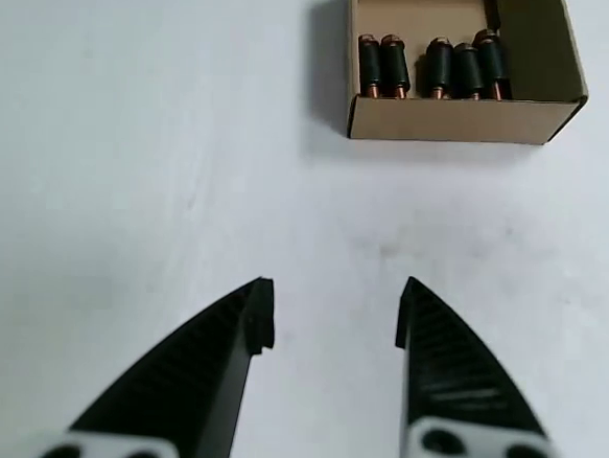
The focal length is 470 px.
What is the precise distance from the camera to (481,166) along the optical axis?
1.115 ft

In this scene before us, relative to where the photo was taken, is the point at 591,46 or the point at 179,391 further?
the point at 591,46

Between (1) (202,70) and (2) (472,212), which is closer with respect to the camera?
(2) (472,212)

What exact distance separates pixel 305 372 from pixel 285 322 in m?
0.032

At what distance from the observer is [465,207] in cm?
32.7

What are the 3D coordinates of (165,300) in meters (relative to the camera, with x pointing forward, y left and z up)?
(0.298, 0.088, -0.045)

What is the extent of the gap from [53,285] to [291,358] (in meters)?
0.158

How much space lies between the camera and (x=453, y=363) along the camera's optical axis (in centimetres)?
9.6

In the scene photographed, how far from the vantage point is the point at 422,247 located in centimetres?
31.5

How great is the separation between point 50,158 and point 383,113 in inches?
9.42

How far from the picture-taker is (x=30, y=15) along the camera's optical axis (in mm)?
391

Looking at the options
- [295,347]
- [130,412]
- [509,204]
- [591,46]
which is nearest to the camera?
[130,412]

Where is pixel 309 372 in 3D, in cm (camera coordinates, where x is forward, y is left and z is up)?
(28.2, -0.3, -8.6)

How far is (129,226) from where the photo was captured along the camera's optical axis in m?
0.317

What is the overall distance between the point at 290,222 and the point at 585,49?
28.1cm

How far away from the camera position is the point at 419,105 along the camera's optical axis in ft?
1.049

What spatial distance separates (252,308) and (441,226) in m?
0.228

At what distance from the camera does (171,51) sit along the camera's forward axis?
1.238ft

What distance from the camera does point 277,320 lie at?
29.4 cm

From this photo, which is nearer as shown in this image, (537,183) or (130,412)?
(130,412)

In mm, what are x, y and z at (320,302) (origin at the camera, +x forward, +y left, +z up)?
(299, -10, -47)

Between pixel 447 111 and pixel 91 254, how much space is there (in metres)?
0.257

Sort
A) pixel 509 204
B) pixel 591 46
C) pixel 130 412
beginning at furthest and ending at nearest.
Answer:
pixel 591 46 > pixel 509 204 > pixel 130 412
